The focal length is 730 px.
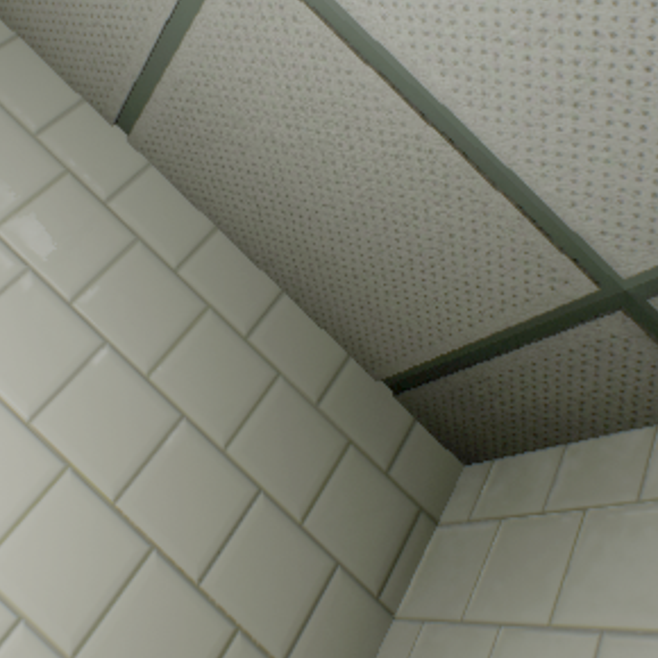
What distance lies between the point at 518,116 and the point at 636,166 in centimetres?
20

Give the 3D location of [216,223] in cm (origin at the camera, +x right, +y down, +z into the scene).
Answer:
(-31, -29, 193)

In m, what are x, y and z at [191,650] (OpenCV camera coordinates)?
(-0.29, 0.63, 1.65)

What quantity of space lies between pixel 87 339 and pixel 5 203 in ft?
1.26

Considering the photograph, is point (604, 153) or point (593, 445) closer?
point (604, 153)

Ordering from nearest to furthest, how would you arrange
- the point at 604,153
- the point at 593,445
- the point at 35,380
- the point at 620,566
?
the point at 604,153 → the point at 620,566 → the point at 35,380 → the point at 593,445

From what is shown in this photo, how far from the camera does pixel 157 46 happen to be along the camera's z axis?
5.14ft

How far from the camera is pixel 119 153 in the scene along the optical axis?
1851 millimetres

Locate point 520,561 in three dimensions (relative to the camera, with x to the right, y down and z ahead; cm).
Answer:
(39, 45, 167)

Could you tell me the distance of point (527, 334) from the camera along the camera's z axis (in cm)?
164

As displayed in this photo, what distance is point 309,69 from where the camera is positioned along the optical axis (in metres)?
1.38

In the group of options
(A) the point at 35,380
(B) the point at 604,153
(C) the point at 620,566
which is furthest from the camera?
(A) the point at 35,380

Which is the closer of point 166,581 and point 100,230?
point 166,581

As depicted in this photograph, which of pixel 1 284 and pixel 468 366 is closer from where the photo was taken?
pixel 1 284

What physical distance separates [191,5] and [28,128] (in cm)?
60

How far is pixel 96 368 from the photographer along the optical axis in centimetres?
169

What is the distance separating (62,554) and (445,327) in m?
0.95

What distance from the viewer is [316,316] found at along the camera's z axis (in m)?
1.99

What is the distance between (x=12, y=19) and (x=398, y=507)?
1617mm

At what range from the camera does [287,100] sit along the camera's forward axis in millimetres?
1471

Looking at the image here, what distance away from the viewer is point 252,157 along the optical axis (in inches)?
65.3

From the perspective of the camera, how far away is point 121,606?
160 cm

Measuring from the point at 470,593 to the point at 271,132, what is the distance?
3.54ft
